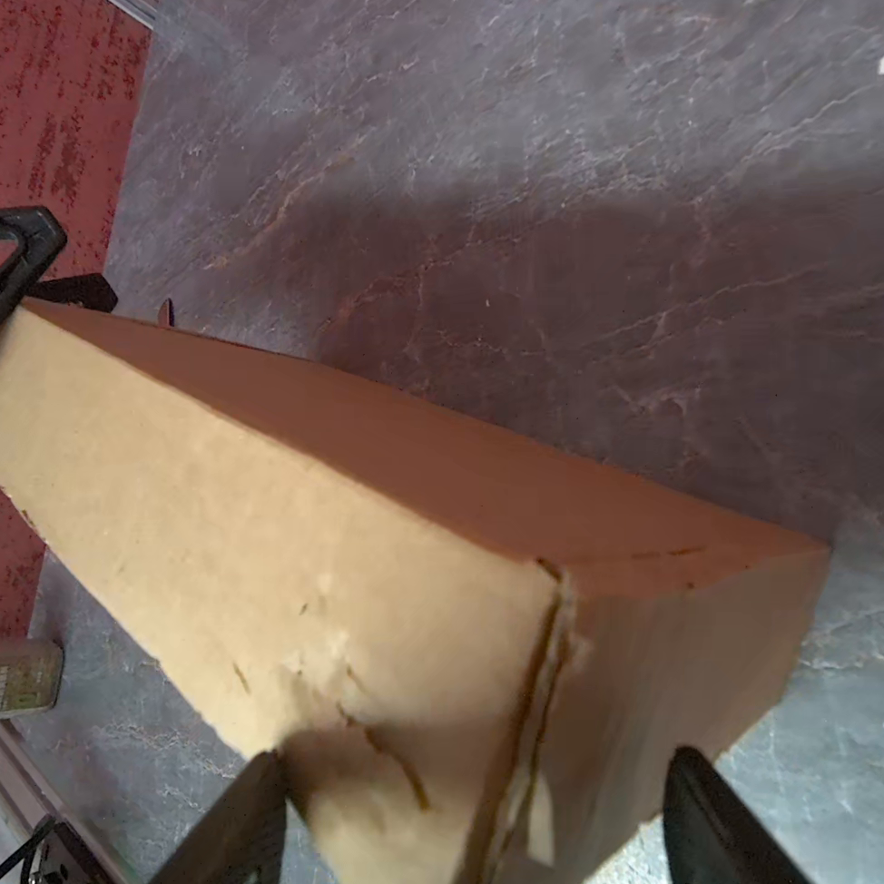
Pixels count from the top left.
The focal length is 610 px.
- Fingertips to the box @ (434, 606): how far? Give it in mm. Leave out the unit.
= 35
